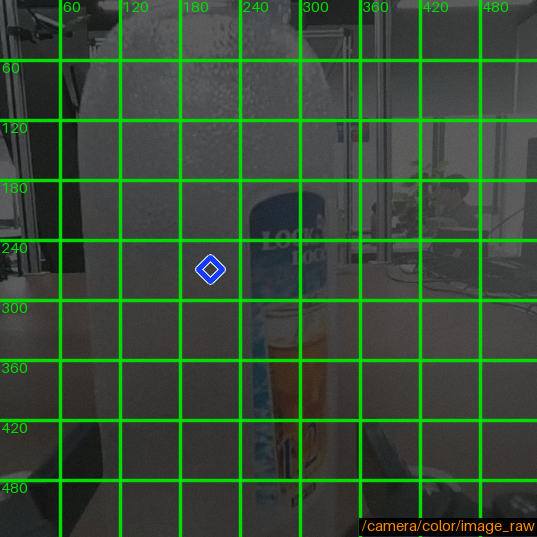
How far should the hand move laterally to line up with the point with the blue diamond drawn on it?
left 4 millimetres
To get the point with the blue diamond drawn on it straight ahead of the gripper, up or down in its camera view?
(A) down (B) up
(B) up
